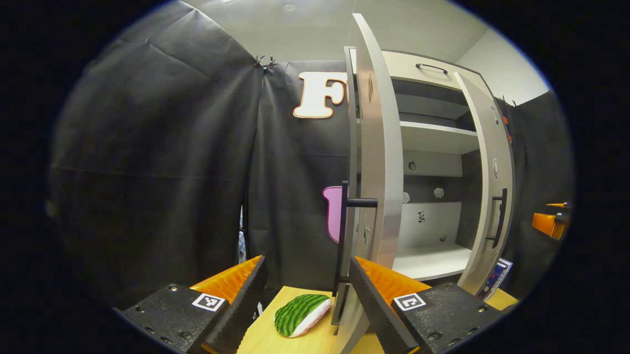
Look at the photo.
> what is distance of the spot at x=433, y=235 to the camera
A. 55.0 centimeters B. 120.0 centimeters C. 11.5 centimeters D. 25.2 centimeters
A. 55.0 centimeters
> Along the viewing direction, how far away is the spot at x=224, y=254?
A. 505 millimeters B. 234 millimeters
A. 505 millimeters
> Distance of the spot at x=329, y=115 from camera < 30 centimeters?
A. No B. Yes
A. No
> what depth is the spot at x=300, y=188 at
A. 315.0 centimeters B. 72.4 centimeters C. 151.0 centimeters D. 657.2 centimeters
B. 72.4 centimeters
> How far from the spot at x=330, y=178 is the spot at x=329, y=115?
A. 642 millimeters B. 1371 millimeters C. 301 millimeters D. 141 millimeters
C. 301 millimeters
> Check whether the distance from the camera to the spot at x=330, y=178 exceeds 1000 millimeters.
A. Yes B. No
B. No
